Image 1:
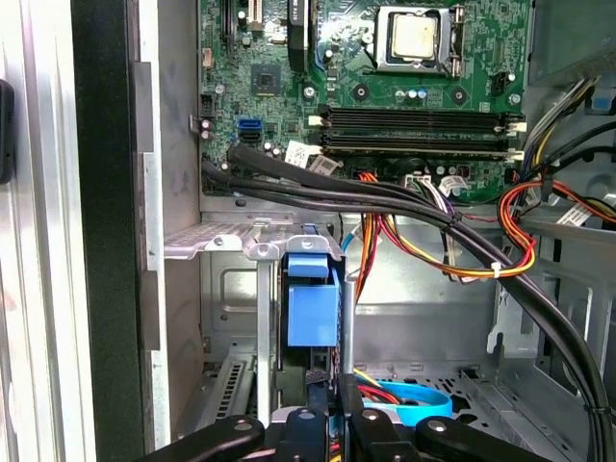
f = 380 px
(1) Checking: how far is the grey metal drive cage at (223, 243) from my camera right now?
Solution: 15.4 cm
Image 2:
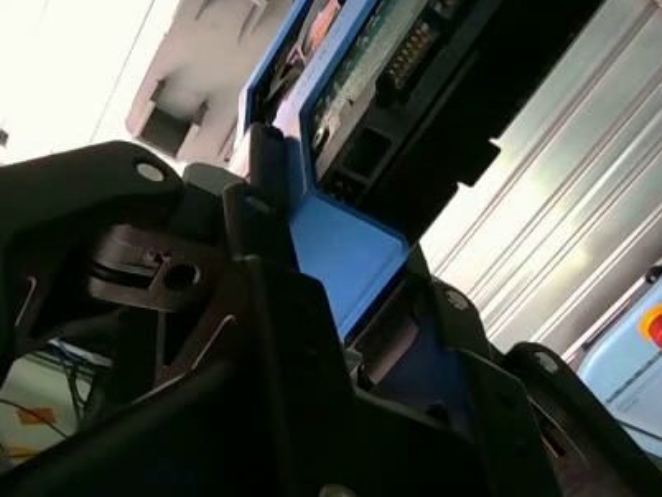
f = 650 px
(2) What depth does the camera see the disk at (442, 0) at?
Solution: 12.1 cm
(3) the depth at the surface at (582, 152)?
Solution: 51.2 cm
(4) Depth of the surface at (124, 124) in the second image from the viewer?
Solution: 47.5 cm
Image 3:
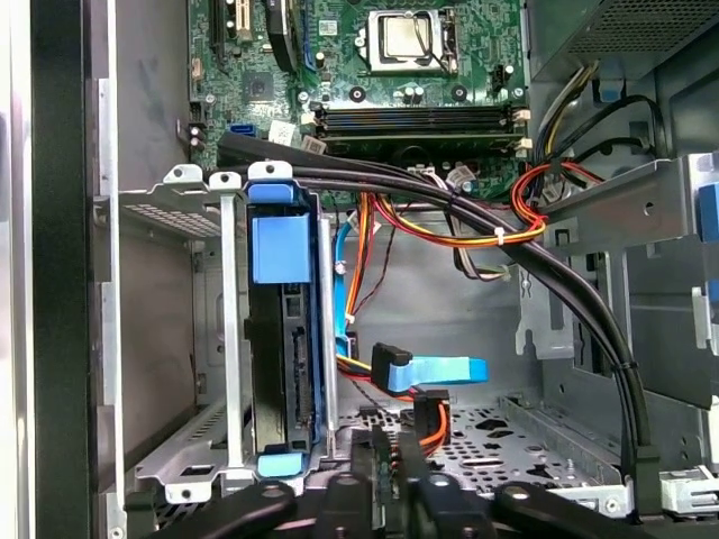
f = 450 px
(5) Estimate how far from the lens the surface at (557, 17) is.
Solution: 29.6 cm
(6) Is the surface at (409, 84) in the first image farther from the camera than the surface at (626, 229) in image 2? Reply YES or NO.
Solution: NO
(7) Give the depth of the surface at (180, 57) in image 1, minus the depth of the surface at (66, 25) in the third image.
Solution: 8.7 cm
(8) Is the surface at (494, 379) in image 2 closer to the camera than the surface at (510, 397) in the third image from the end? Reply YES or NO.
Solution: YES
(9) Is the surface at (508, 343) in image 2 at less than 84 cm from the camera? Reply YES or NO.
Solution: YES
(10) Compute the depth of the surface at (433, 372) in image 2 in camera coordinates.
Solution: 11.3 cm
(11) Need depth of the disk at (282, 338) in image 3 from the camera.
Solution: 17.8 cm
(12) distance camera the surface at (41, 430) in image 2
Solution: 153.2 cm
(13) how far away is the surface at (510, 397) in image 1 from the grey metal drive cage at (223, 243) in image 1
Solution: 26.9 cm
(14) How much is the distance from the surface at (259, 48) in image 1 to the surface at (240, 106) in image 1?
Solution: 4.4 cm
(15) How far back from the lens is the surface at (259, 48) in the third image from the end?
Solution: 27.9 cm
